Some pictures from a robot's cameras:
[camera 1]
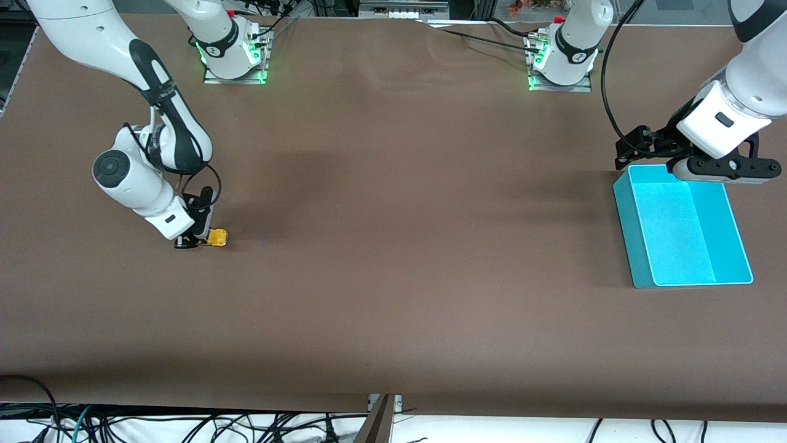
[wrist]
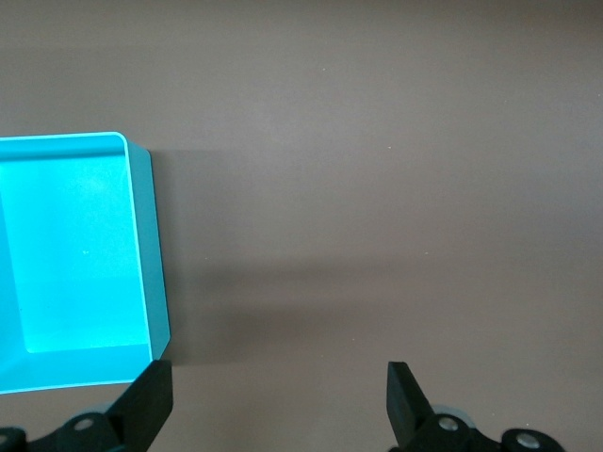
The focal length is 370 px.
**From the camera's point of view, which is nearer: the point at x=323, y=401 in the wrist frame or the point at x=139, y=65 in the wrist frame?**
The point at x=139, y=65 in the wrist frame

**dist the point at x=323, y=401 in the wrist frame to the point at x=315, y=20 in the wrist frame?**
0.596 m

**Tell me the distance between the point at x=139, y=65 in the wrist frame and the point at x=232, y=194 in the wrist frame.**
0.227 m

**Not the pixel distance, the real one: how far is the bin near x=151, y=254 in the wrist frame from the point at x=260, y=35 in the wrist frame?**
0.352 m

